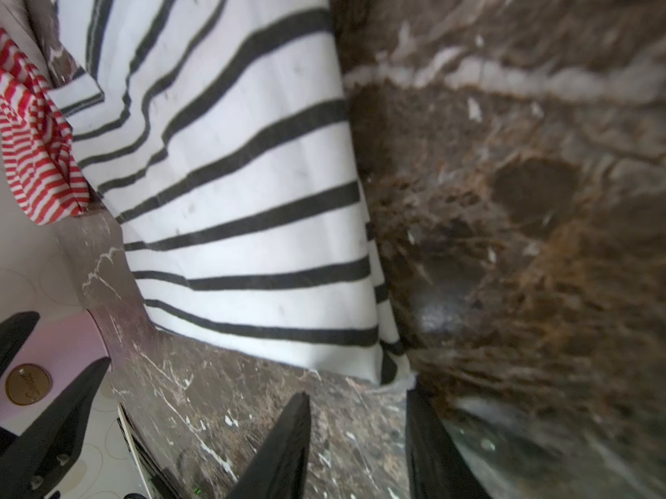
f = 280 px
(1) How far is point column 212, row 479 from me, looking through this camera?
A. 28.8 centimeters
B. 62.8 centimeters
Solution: A.
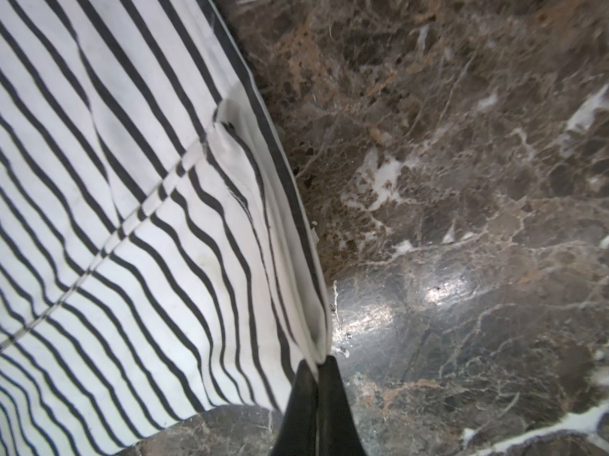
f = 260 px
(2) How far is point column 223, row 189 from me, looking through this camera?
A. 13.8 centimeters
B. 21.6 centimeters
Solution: A.
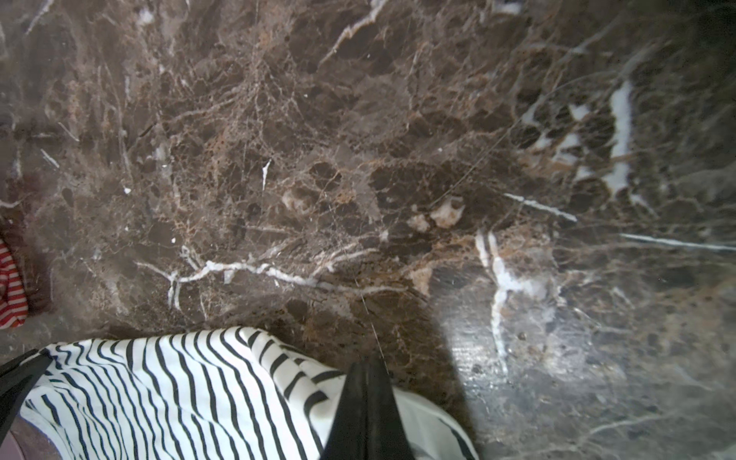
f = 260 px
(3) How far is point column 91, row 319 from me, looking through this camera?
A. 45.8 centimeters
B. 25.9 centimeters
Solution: B.
